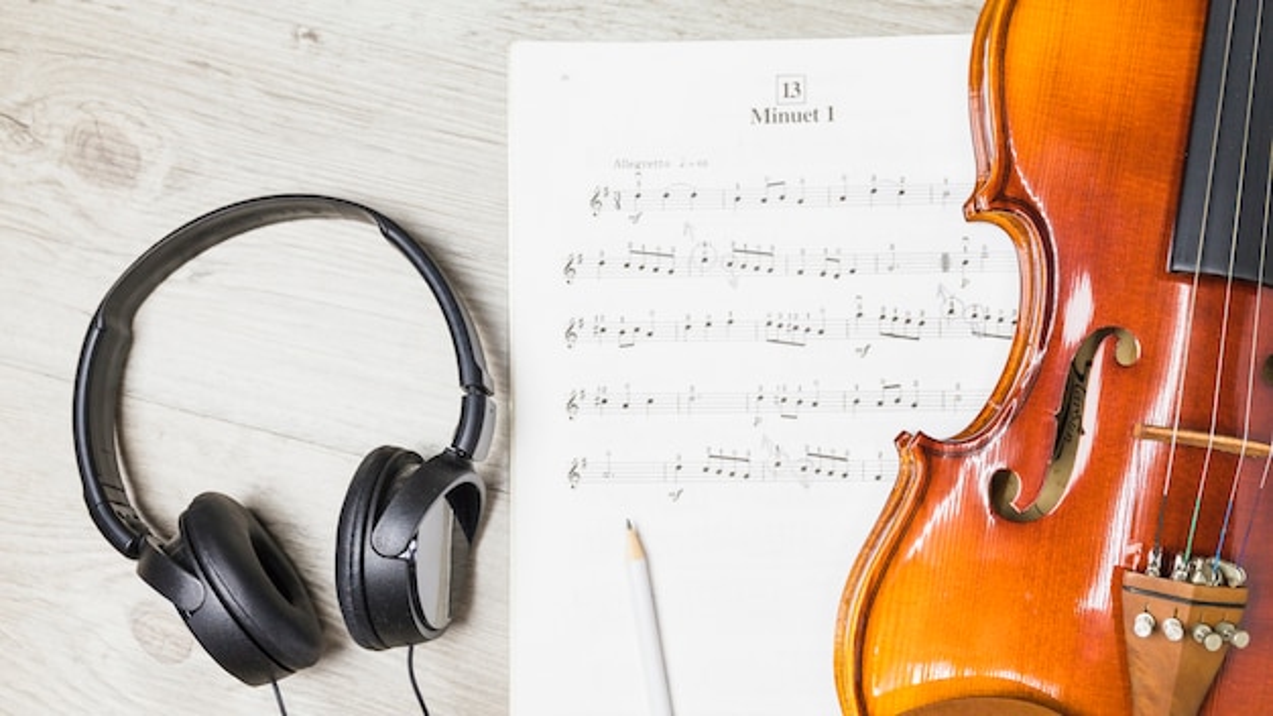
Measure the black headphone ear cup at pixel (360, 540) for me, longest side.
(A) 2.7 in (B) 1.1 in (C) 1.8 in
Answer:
(A)
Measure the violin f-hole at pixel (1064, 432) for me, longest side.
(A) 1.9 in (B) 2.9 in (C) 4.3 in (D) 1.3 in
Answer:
(B)
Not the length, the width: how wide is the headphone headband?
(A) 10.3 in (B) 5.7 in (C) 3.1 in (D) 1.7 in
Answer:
(B)
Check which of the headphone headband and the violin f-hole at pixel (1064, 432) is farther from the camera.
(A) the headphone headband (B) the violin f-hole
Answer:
(A)
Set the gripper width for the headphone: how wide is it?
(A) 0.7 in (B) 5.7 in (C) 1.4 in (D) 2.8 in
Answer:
(B)
